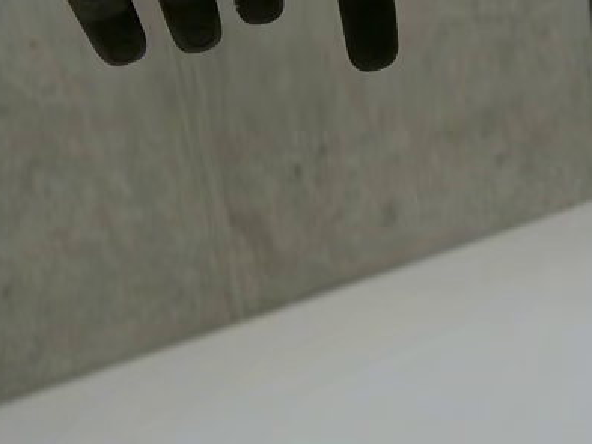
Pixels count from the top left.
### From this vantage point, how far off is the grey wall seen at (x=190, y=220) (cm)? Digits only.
63.5

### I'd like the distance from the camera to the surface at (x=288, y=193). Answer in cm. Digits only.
67.8

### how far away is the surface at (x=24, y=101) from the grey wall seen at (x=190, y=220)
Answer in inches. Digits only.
7.3

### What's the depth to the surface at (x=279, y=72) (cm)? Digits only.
65.9

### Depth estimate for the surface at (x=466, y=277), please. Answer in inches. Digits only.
26.3

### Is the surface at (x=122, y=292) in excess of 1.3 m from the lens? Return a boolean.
False

